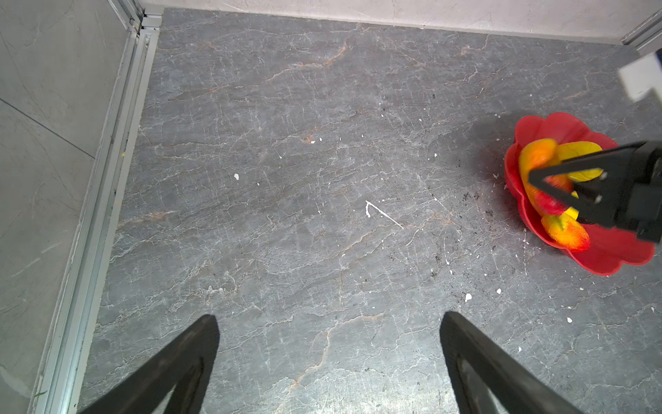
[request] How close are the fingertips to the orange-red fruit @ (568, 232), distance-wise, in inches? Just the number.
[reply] 16.6
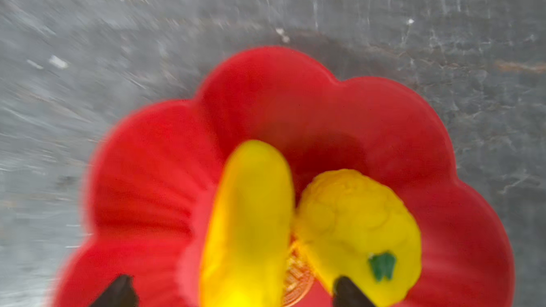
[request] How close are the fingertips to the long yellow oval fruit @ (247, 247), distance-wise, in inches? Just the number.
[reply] 1.7
